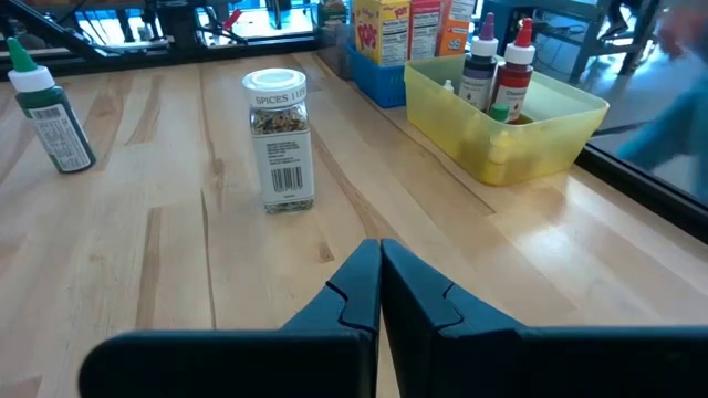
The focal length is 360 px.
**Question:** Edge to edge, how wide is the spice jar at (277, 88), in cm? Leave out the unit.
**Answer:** 4.1

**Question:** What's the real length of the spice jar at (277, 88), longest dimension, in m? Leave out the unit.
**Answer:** 0.111

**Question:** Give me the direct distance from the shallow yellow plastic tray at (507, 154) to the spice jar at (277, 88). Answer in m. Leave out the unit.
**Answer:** 0.199

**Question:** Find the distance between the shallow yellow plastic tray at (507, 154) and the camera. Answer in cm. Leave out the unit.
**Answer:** 30.9

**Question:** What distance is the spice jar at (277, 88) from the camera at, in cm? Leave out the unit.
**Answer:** 24.2

